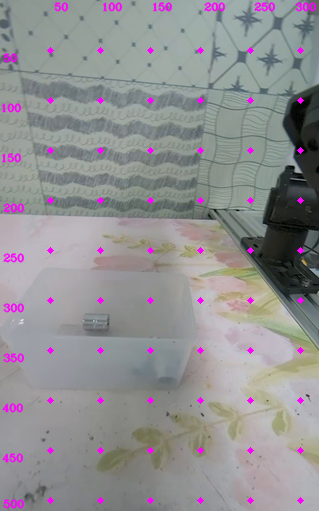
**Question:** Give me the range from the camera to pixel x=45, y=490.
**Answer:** The range from the camera to pixel x=45, y=490 is 173 mm.

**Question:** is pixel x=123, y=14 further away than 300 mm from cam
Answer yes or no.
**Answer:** Yes

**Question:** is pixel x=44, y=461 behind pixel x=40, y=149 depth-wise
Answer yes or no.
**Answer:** No

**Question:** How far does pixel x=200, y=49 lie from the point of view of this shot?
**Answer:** The distance between the camera and pixel x=200, y=49 comes out to 637 mm.

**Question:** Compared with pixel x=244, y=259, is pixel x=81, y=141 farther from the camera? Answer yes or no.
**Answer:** Yes

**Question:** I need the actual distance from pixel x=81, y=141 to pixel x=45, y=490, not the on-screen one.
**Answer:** The distance separating pixel x=81, y=141 and pixel x=45, y=490 is roughly 664 mm.

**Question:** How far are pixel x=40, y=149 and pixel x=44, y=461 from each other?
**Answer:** Measured point to point, pixel x=40, y=149 and pixel x=44, y=461 are 650 mm apart.

